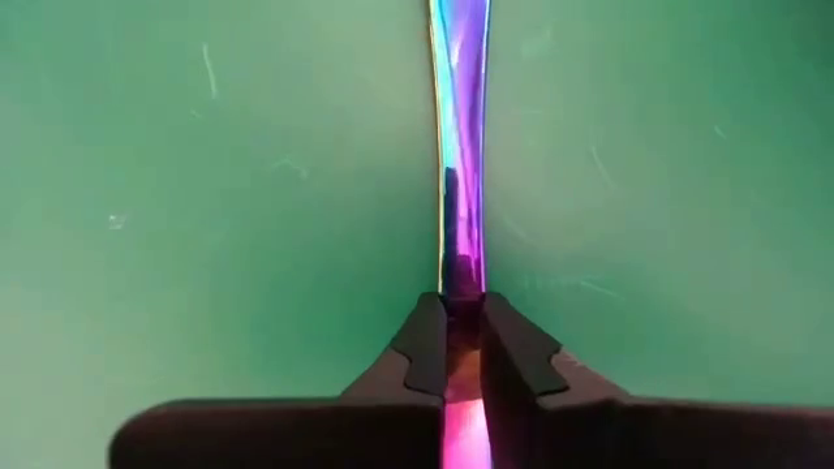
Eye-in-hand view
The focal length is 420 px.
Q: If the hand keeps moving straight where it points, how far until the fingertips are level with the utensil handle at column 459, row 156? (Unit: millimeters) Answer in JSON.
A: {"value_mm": 8}
